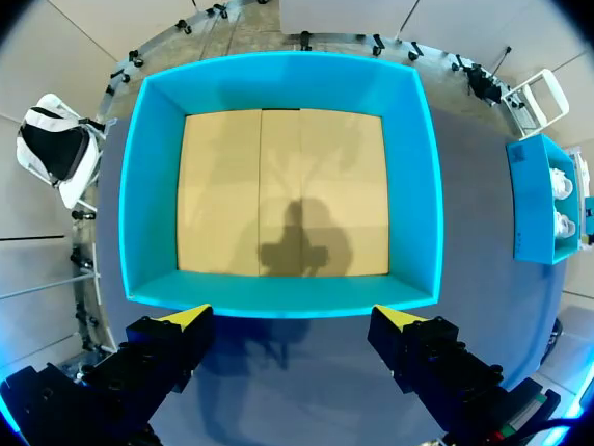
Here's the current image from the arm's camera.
Query: Let me check the distance from the spot at (105, 254) to the tan cardboard floor near (285, 189). Measure in cm.
Result: ~40.8 centimetres
Query: Give the 3D distance separating the spot at (371, 349) and the spot at (444, 142). Measure in cm.
Result: ~42.9 centimetres
Query: Which is further into the scene, the tan cardboard floor near (285, 189) or the spot at (151, 237)?
Result: The tan cardboard floor near (285, 189)
Query: closest to cam between the spot at (188, 182) and the spot at (416, 220)?
Result: The spot at (416, 220)
Query: What distance is there between the spot at (188, 182) and the spot at (151, 237)? Measure in cm.
Result: ~11.8 centimetres
Query: Could you check if the spot at (444, 142) is closer to the camera than 80 centimetres?
Result: Yes
